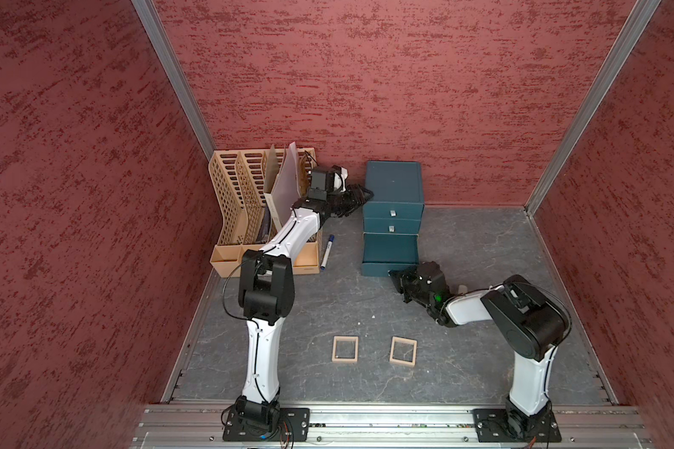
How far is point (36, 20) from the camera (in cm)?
51.6
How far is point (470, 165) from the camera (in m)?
1.120
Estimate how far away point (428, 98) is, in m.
0.925
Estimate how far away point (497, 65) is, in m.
0.852
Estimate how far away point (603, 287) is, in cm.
89.6
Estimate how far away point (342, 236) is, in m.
1.134
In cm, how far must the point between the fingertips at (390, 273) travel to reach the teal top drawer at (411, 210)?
20.7
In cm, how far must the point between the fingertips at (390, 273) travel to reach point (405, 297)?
10.5
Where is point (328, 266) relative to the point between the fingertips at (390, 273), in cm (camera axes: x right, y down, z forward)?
-20.7, -1.5, 6.7
